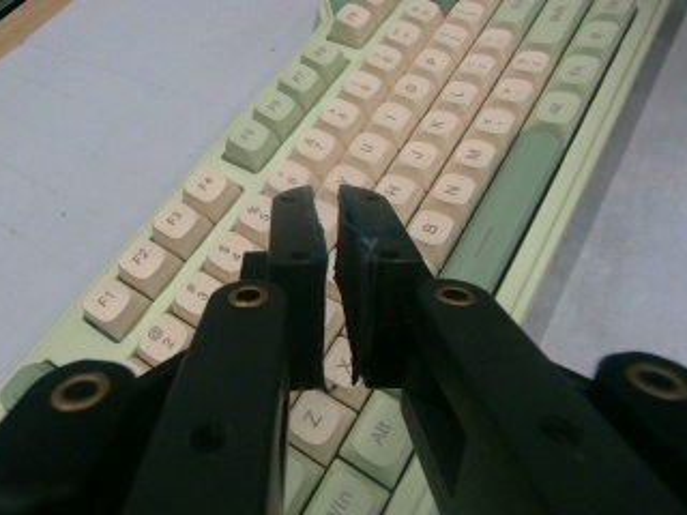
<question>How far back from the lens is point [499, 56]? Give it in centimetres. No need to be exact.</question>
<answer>21 centimetres</answer>
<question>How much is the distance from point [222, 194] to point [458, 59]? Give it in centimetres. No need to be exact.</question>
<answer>12 centimetres</answer>
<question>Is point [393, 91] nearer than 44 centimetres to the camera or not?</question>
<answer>yes</answer>
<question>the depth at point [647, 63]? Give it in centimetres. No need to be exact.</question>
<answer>24 centimetres</answer>
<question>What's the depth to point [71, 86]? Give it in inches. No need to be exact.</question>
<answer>11 inches</answer>
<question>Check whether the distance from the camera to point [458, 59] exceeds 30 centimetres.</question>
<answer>no</answer>
